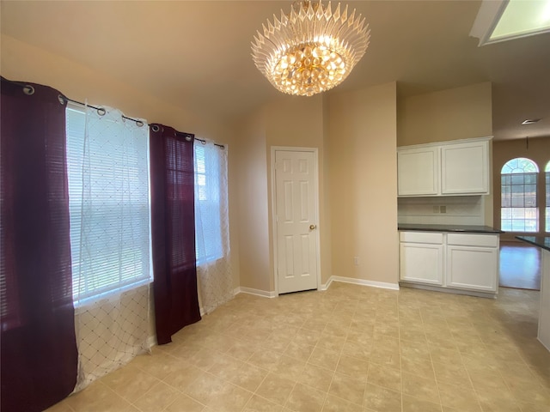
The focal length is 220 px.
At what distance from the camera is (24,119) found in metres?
1.36

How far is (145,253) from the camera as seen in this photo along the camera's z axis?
2047mm

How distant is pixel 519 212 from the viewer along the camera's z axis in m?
6.57

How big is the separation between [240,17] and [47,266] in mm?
2199

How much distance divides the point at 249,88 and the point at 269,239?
6.24 ft

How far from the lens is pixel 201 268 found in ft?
8.82

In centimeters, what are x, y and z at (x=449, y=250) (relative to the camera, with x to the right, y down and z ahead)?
(230, 59, 298)

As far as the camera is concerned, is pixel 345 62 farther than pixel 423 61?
No

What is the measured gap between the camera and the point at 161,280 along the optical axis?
2.13 m

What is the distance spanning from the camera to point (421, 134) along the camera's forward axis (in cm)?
351

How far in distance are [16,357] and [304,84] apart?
2413 millimetres

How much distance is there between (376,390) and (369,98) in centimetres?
336

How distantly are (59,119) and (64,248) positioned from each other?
86 centimetres

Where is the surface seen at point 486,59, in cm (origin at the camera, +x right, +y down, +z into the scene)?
(241, -167, 256)

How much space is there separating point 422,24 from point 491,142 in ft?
7.14

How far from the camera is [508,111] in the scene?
4238 millimetres

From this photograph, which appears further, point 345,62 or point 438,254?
point 438,254

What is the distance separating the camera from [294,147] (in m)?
3.15

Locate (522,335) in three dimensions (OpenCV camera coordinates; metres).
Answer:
(2.33, 1.21, 2.11)

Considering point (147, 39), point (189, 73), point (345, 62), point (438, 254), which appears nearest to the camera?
point (345, 62)

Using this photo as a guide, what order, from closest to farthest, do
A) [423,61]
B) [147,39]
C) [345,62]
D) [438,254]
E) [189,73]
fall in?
[345,62] < [147,39] < [189,73] < [423,61] < [438,254]

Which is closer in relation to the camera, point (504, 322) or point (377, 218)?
point (504, 322)

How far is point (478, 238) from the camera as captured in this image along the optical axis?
285cm
